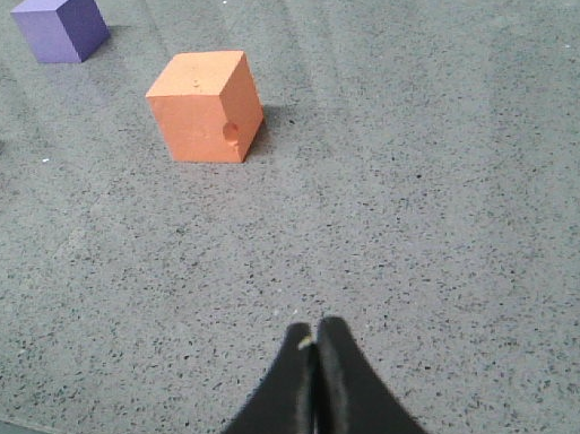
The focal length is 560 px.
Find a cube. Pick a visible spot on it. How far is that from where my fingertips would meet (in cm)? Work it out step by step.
Where the fingertips would meet: at (328, 363), depth ≈ 11.7 cm
Cube: at (60, 20), depth ≈ 57.1 cm
Forward = object depth − fingertip depth = 57.1 − 11.7 = 45.4 cm
Right of the fingertips ≈ -26.1 cm
Down from the fingertips ≈ -22.5 cm
Total distance = √(forward² + right² + down²) = √(45.4² + (-26.1)² + (-22.5)²) = 57.0 cm
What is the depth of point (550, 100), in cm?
41.8
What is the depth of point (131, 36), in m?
0.627
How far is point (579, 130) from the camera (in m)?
0.388
